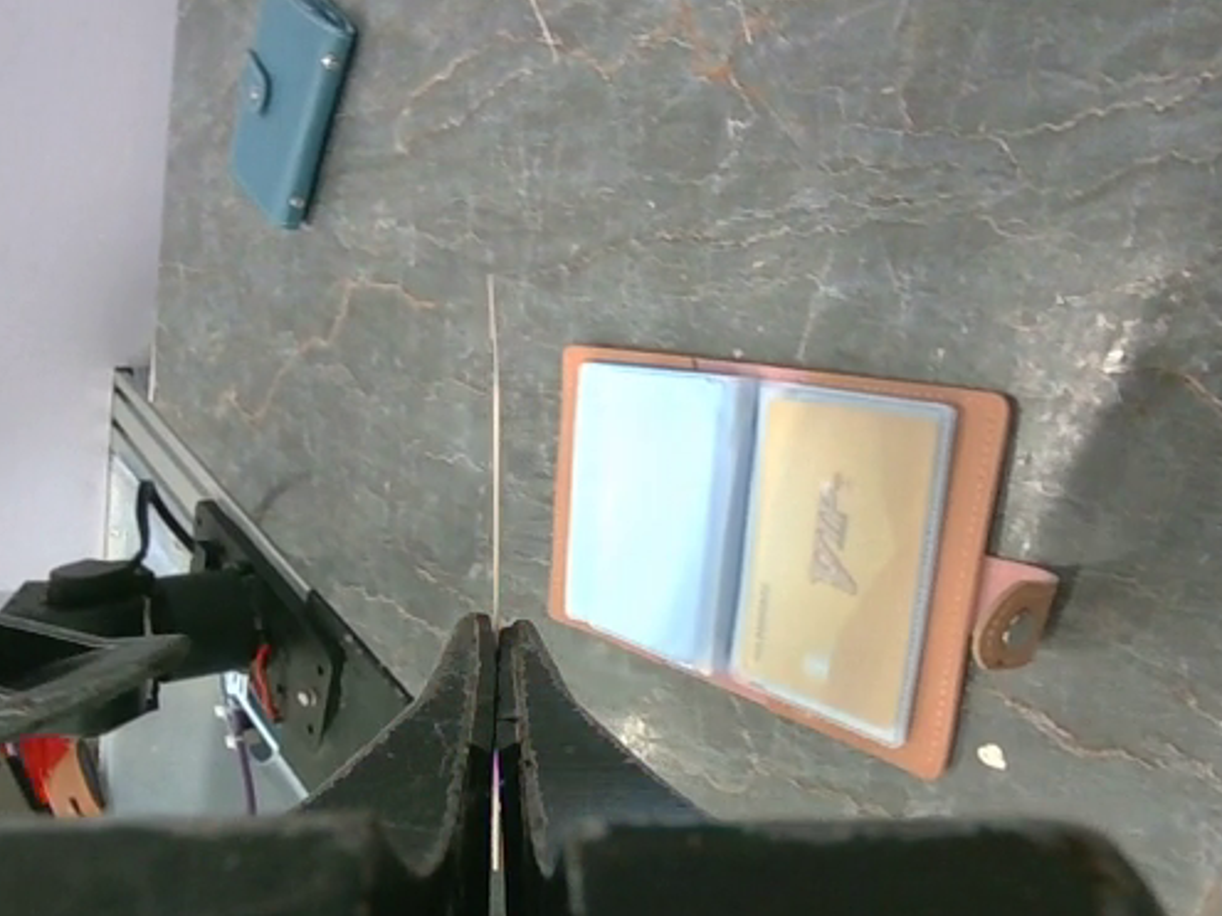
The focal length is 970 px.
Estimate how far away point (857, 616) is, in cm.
27.0
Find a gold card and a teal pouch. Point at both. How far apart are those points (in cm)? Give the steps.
Gold card: at (850, 465), depth: about 26.8 cm
Teal pouch: at (297, 65), depth: about 47.3 cm
Offset in the image plane: about 28.9 cm
Depth offset = 47.3 - 26.8 = 20.5 cm
Distance = sqrt(offset in the image plane^2 + depth offset^2) = sqrt(28.9^2 + 20.5^2) = 35.4 cm
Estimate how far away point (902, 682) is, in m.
0.26
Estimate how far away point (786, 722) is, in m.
0.30
